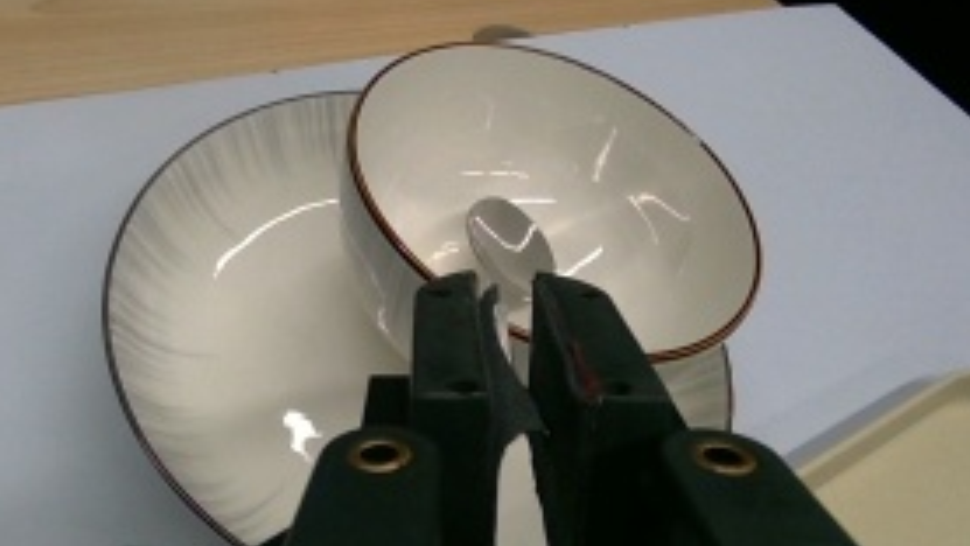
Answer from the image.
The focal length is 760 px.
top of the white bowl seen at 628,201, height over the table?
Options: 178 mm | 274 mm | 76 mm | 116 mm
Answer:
76 mm
